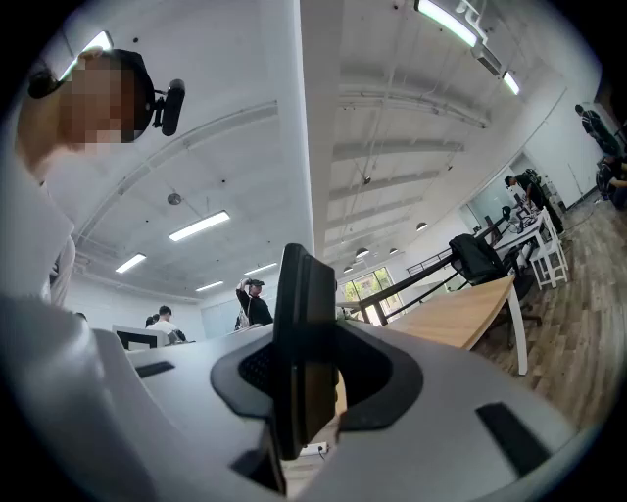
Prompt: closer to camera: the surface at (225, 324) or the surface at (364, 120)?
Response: The surface at (364, 120)

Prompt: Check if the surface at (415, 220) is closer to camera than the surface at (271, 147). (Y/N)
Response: N

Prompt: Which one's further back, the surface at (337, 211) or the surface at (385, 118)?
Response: The surface at (337, 211)

